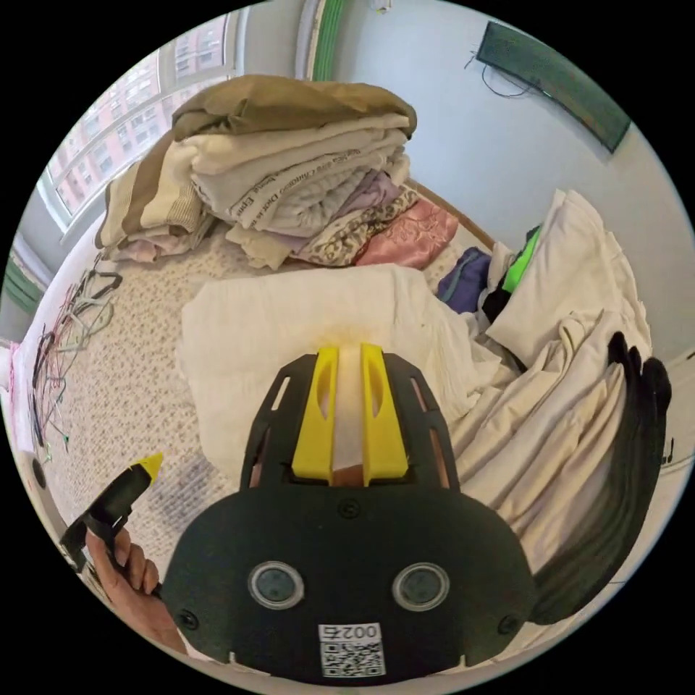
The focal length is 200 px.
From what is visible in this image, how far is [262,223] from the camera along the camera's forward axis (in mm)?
265

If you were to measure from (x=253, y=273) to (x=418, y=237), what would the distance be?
383 millimetres

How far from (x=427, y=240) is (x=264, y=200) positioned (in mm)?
366

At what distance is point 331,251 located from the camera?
350 mm

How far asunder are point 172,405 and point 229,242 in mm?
381

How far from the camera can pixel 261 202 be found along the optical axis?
0.761ft

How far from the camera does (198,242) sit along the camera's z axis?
1.248 ft

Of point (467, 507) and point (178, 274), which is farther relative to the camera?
point (178, 274)

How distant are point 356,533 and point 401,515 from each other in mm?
13

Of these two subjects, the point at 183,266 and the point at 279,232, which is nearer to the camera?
the point at 279,232

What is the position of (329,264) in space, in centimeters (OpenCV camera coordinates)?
(-4.1, -16.6, 36.7)

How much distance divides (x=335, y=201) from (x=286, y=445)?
40.2cm

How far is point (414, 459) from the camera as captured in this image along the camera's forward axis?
6.2 centimetres

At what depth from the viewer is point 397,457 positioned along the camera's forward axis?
0.06 m

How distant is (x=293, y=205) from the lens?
0.896 ft

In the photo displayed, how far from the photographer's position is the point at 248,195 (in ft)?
0.73

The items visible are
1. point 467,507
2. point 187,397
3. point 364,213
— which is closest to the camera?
point 467,507

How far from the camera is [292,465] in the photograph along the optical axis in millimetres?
60

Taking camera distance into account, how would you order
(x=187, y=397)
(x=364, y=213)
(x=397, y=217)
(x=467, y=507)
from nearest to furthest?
1. (x=467, y=507)
2. (x=187, y=397)
3. (x=364, y=213)
4. (x=397, y=217)

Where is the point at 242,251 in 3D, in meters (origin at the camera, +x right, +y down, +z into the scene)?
(-0.248, -0.228, 0.394)

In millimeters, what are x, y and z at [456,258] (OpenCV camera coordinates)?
(284, -246, 466)

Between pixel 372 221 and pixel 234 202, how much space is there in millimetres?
285

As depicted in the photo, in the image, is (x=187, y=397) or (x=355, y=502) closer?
(x=355, y=502)
